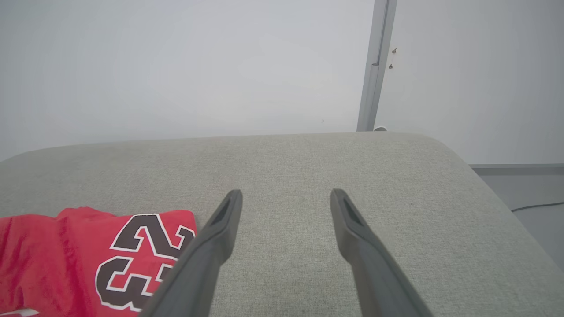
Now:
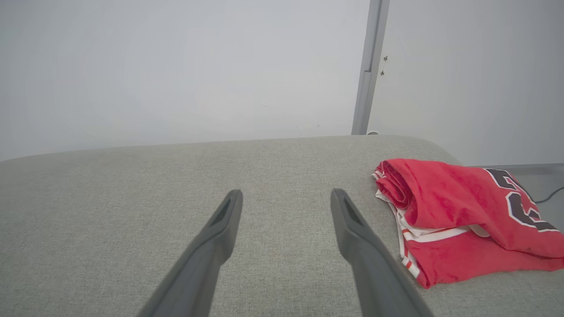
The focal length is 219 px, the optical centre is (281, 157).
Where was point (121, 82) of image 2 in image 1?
[131, 78]
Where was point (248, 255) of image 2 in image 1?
[235, 250]
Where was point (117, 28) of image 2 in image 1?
[124, 26]
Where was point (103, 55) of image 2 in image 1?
[113, 53]
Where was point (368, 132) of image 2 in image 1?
[375, 127]
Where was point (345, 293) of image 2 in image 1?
[322, 291]
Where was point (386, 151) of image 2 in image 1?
[385, 150]
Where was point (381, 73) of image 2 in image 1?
[390, 66]
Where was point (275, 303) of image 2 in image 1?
[255, 297]
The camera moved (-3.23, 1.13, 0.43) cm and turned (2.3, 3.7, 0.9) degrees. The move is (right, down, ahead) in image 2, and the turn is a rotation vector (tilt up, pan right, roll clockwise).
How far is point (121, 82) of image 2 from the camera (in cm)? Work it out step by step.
In image 1: (131, 78)
Lens distortion: small
With the camera's turn undone = (131, 78) rotated by (-2.3, -3.7, -0.9) degrees = (110, 87)
Shift in x = 110 - 121 = -11 px
Pixels from centre = 110 - 281 = -171 px
Depth = (focal length × move right - pixels from centre × move ahead) / shift = (219 × (-3.23) - (-171) × 0.43) / (-11) = (-707.37 - (-73.53)) / (-11) = -633.84 / (-11) = 57.6 cm
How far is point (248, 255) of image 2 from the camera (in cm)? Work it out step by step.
In image 1: (235, 250)
Lens distortion: small
With the camera's turn undone = (235, 250) rotated by (-2.3, -3.7, -0.9) degrees = (221, 263)
Shift in x = 221 - 248 = -27 px
Pixels from centre = 221 - 281 = -60 px
Depth = (focal length × move right - pixels from centre × move ahead) / shift = (219 × (-3.23) - (-60) × 0.43) / (-27) = (-707.37 - (-25.8)) / (-27) = -681.57 / (-27) = 25.2 cm
